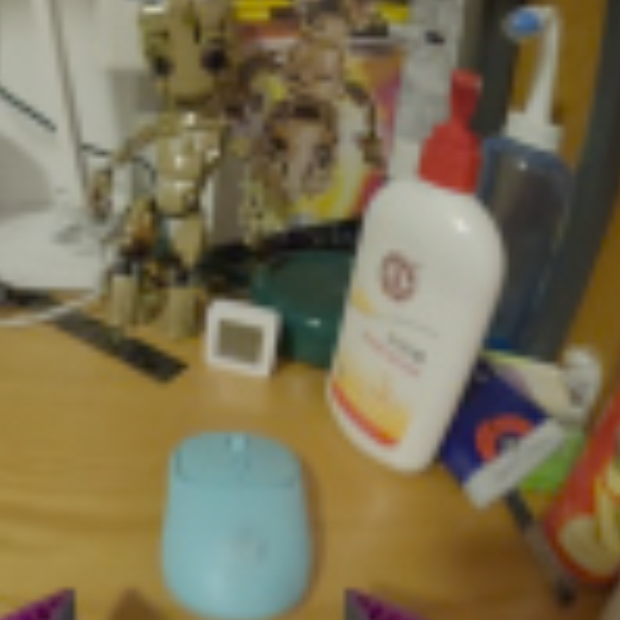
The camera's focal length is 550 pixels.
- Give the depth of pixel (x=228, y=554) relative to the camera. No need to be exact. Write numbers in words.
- twenty centimetres
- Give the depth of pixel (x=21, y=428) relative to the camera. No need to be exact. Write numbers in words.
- twenty-seven centimetres
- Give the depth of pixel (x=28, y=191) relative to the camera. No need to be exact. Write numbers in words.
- forty-seven centimetres
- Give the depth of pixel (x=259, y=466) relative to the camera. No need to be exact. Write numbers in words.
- twenty-five centimetres
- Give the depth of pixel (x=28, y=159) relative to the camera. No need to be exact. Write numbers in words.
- forty-six centimetres
